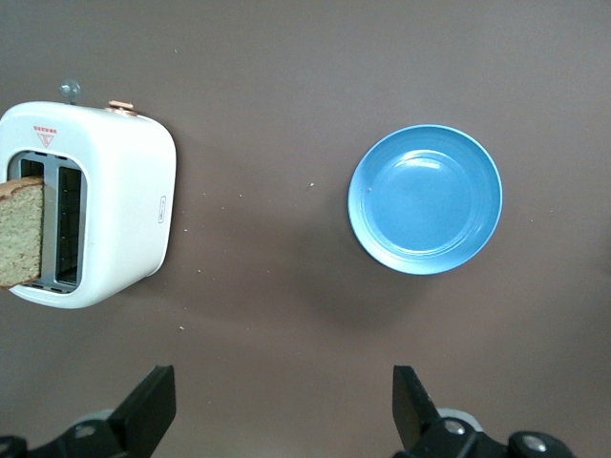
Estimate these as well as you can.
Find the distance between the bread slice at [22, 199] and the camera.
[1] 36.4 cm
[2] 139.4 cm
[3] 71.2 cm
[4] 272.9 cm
[1] 36.4 cm
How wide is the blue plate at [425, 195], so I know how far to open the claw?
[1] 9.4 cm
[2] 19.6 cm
[2] 19.6 cm
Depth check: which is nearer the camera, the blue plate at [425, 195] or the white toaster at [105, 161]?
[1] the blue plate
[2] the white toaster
[2] the white toaster
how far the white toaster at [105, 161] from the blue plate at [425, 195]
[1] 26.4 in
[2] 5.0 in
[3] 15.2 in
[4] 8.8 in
[3] 15.2 in
